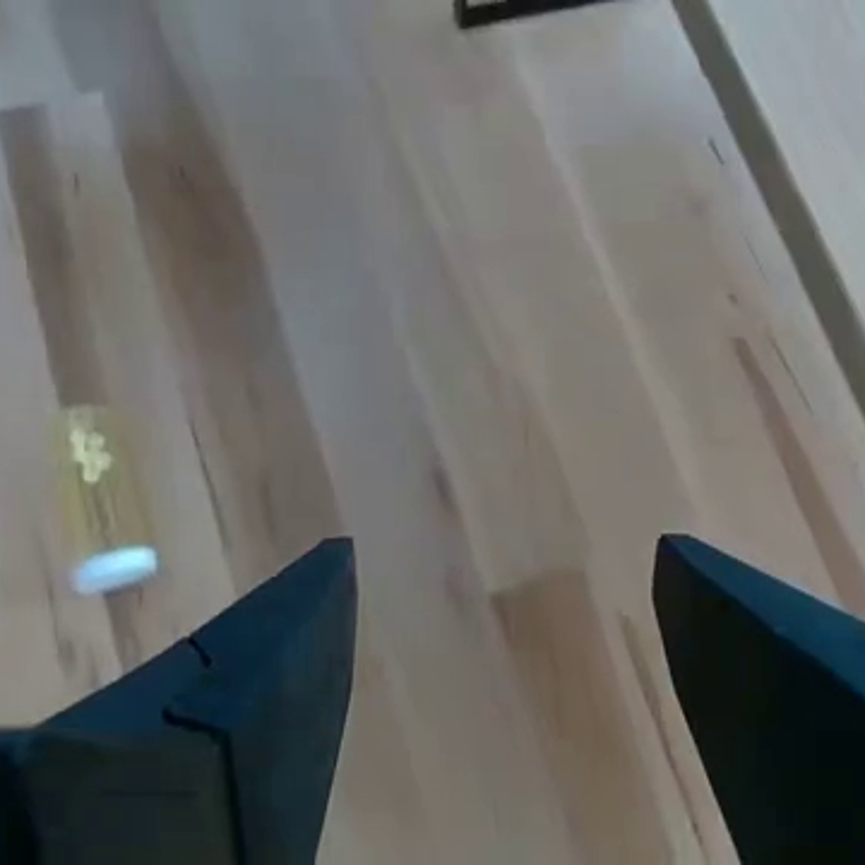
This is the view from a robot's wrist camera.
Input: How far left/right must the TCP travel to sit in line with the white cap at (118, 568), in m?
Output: 0.121 left
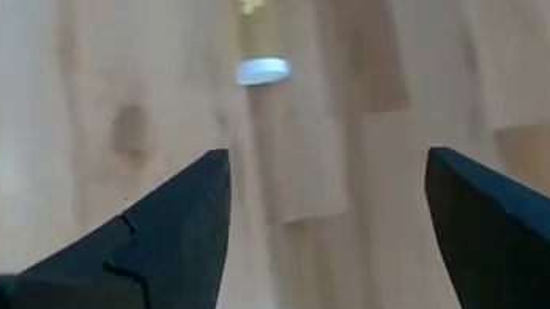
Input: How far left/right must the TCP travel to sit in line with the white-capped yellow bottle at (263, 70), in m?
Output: 0.024 left
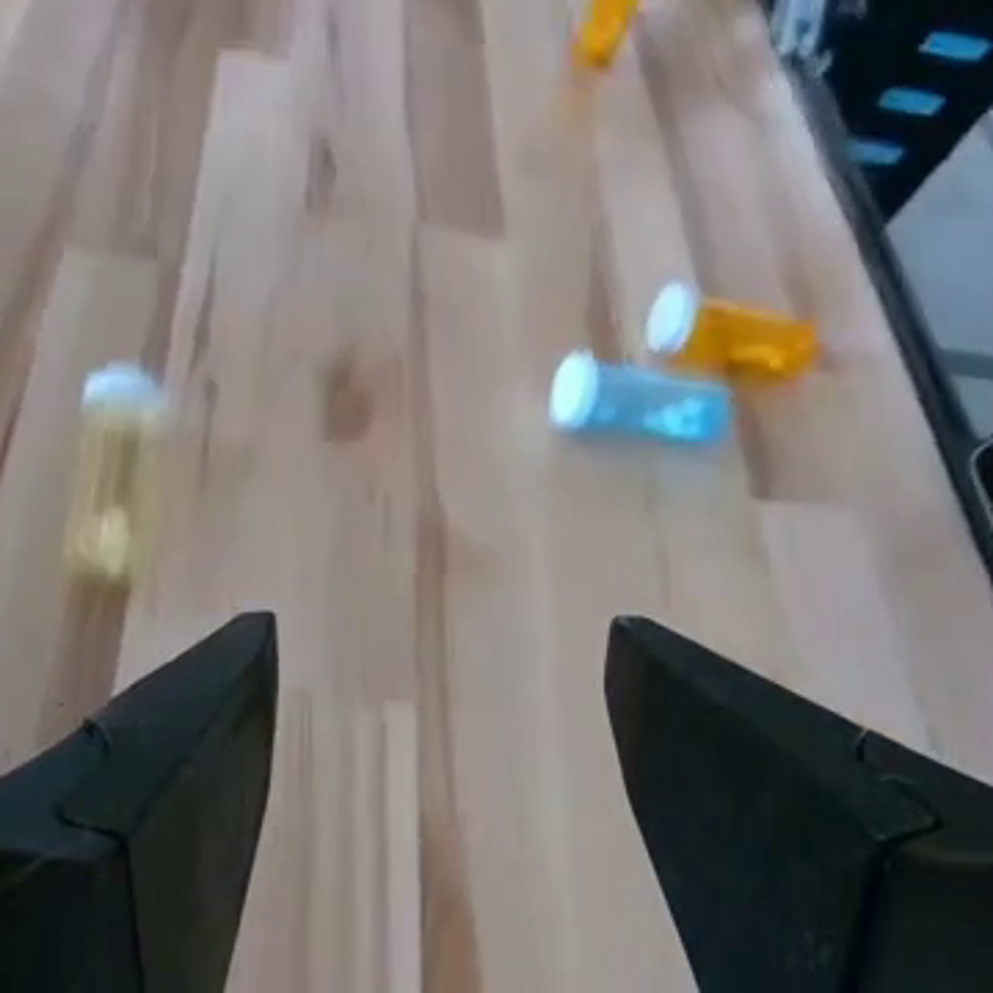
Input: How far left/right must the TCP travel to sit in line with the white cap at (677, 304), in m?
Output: 0.106 right
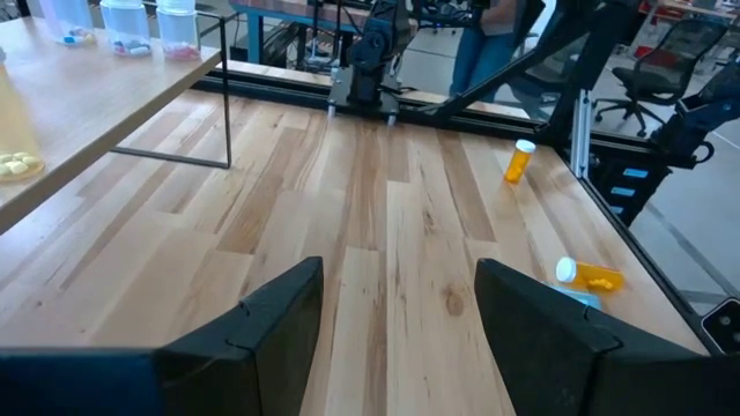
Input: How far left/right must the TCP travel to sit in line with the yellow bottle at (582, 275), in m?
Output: 0.209 right
